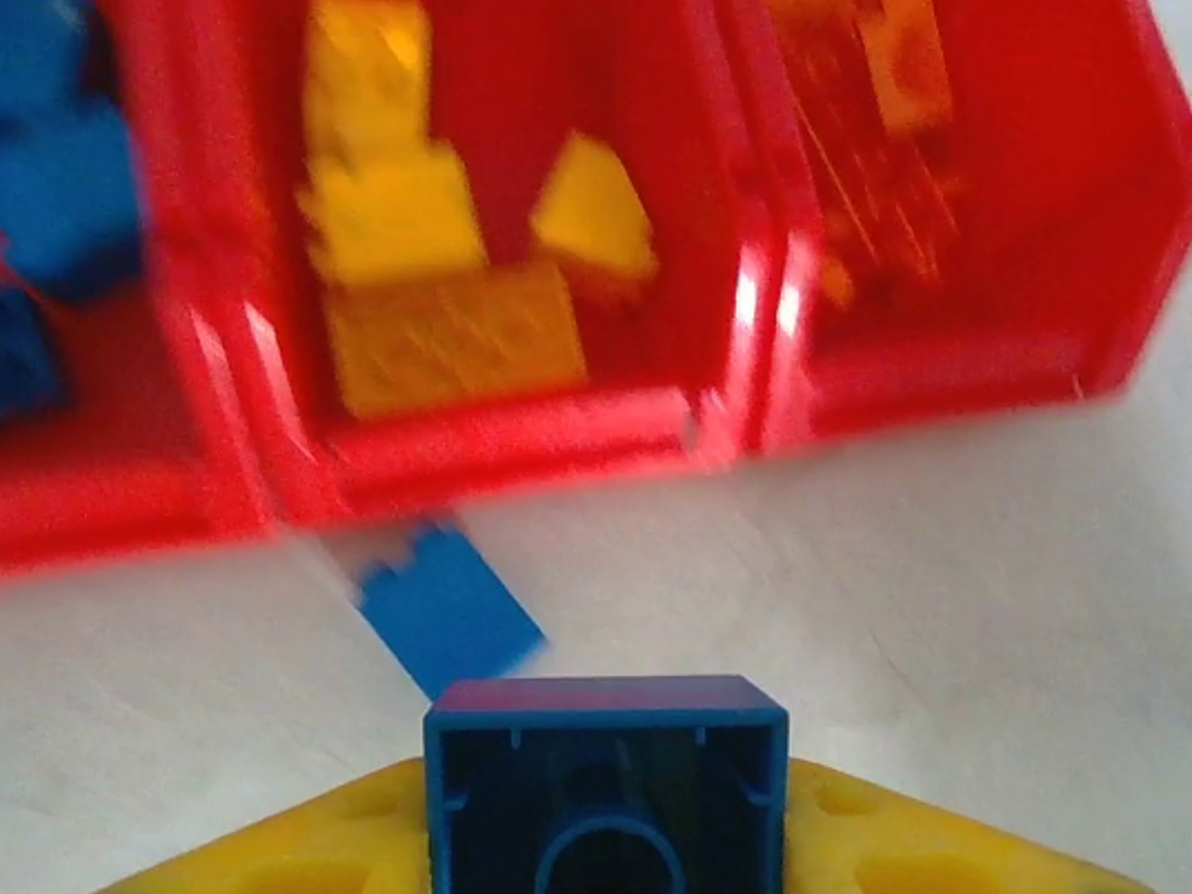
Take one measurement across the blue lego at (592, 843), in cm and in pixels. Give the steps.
Physical size ≈ 2.9 cm
Endpoints: (430, 843), (781, 843)
Size in the image = 781 - 430 = 351 px
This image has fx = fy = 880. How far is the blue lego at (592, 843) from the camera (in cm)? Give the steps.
Distance from the camera = focal length * physical size / size in the image = 880 * 2.9 / 351 = 7.3 cm
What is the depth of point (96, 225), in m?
0.217
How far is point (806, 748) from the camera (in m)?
0.256
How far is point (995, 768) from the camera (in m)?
0.264
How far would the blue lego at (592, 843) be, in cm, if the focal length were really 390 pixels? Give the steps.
Distance from the camera = focal length * physical size / size in the image = 390 * 2.9 / 351 = 3.2 cm
